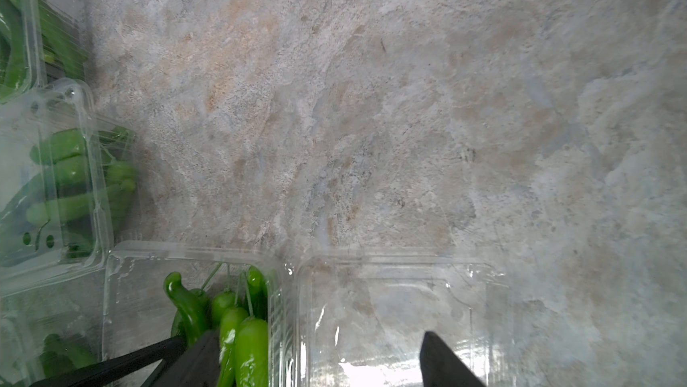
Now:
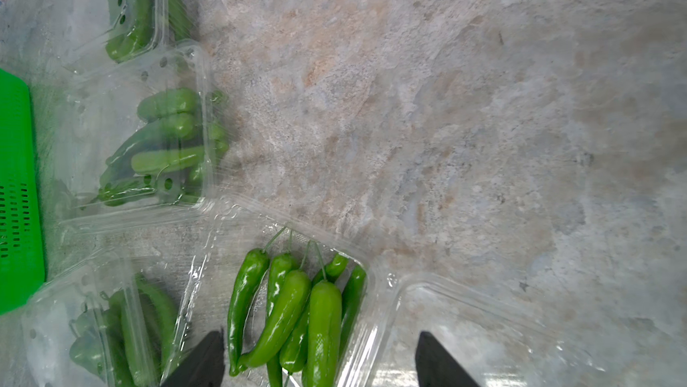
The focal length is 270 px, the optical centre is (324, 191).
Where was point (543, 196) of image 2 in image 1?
[437, 195]
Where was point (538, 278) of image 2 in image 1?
[443, 276]
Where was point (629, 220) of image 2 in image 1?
[512, 208]
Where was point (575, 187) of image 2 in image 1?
[463, 183]
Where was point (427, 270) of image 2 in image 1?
[343, 284]
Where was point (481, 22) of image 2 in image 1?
[364, 31]
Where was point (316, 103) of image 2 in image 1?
[220, 127]
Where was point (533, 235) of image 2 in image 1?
[433, 234]
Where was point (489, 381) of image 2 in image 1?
[412, 386]
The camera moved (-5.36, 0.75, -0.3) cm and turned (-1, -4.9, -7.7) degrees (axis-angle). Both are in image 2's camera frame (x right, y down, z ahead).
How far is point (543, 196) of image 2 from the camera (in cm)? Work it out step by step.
Same point in image 1: (437, 195)
Lens distortion: small
Corrected for the turn = (437, 195) rotated by (1, 4.9, 7.7) degrees = (464, 208)
Disparity in x = 464 - 543 = -79 px
Pixels from centre = 464 - 324 = 140 px
Depth = (focal length × move right - pixels from centre × move ahead) / disparity = (270 × (-5.36) - 140 × (-0.3)) / (-79) = (-1447.2 - (-42)) / (-79) = -1405.2 / (-79) = 17.8 cm
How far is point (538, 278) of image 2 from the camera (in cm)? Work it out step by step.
Same point in image 1: (443, 276)
Lens distortion: small
Corrected for the turn = (443, 276) rotated by (1, 4.9, 7.7) degrees = (458, 291)
Disparity in x = 458 - 538 = -80 px
Pixels from centre = 458 - 324 = 134 px
Depth = (focal length × move right - pixels from centre × move ahead) / disparity = (270 × (-5.36) - 134 × (-0.3)) / (-80) = (-1447.2 - (-40.2)) / (-80) = -1407 / (-80) = 17.6 cm
